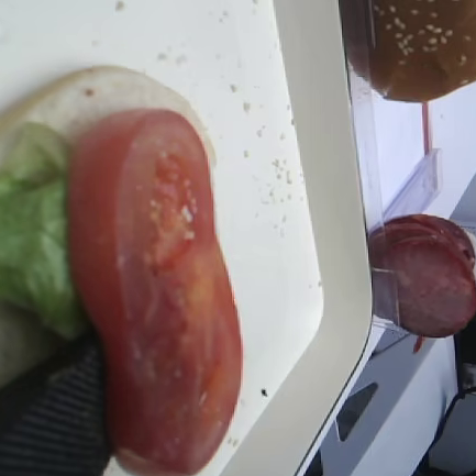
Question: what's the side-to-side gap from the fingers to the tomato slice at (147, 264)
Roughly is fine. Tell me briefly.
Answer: For the tomato slice at (147, 264): 0.03 m left.

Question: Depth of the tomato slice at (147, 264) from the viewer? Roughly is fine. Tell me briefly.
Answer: 0.11 m.

